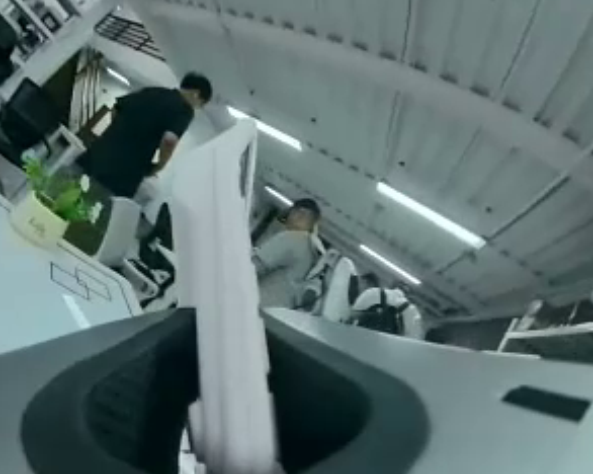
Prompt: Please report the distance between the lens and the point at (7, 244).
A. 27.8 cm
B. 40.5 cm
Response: B

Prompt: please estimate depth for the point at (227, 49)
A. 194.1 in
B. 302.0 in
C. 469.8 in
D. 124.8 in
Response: D

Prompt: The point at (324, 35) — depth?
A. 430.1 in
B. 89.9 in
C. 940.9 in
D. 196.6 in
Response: B

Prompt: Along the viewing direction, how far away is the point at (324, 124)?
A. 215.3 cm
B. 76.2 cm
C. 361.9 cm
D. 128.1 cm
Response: C

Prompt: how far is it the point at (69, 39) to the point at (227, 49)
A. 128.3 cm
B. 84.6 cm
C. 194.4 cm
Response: C

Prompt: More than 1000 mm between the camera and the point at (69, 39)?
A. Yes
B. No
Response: A

